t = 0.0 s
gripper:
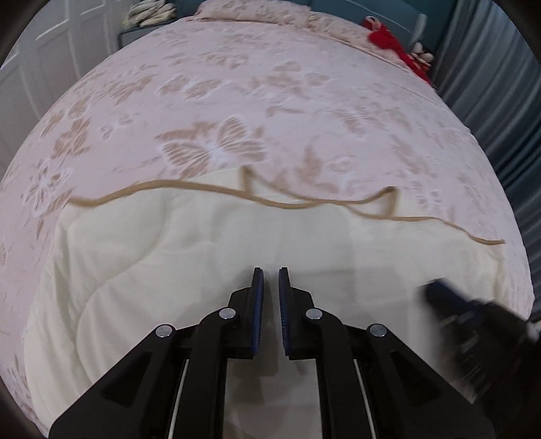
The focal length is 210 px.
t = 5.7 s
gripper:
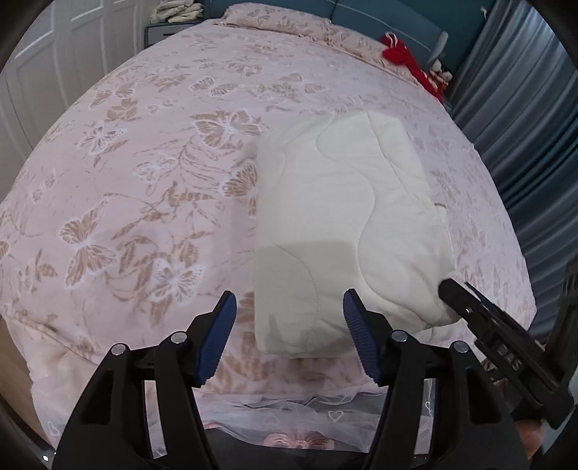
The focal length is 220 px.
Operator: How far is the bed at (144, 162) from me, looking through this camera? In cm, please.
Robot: 30.0 cm.
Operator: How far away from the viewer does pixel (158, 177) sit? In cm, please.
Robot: 29.6 cm.
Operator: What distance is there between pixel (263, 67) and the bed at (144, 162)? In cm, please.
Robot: 52.9 cm.
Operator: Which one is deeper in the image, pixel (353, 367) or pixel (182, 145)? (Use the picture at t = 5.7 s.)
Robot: Pixel (182, 145).
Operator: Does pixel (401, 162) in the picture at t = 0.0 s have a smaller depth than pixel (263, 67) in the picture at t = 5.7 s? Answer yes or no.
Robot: Yes.
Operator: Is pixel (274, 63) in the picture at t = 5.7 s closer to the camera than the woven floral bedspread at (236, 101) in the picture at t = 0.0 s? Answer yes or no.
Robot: No.
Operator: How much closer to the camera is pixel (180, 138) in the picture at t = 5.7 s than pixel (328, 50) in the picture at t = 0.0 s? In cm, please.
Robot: 26.6 cm.
